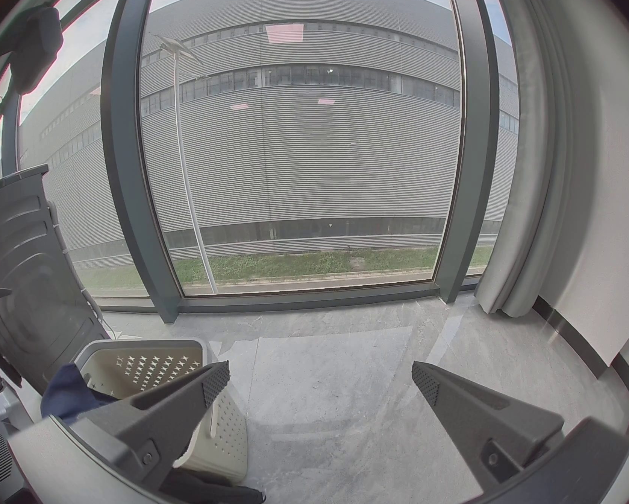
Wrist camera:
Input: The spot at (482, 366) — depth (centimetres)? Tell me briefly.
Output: From the viewpoint of this photo, the spot at (482, 366) is 54.7 cm away.
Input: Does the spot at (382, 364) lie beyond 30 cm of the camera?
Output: Yes
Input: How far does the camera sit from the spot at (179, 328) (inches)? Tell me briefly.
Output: The spot at (179, 328) sits 31.1 in from the camera.
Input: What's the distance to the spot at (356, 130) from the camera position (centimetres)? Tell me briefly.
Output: The distance between the lens and the spot at (356, 130) is 69.9 cm.
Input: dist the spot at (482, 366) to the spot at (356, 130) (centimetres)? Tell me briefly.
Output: The estimated distance from the spot at (356, 130) to the spot at (482, 366) is 106.3 cm.
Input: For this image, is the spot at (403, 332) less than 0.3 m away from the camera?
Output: No
